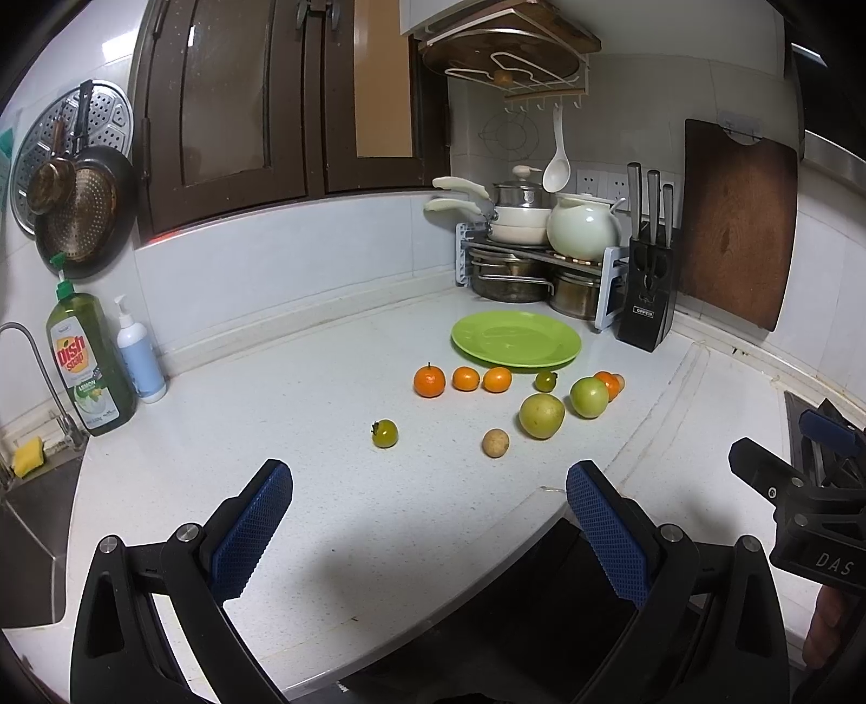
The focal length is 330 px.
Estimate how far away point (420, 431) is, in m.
0.366
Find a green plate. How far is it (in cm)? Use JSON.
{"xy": [516, 339], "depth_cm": 56.1}
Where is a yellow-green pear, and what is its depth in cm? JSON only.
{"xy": [542, 415], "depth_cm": 32.6}
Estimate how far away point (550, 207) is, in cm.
66.7
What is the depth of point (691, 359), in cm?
48.7
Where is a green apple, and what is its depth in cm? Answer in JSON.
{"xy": [589, 397], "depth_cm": 35.2}
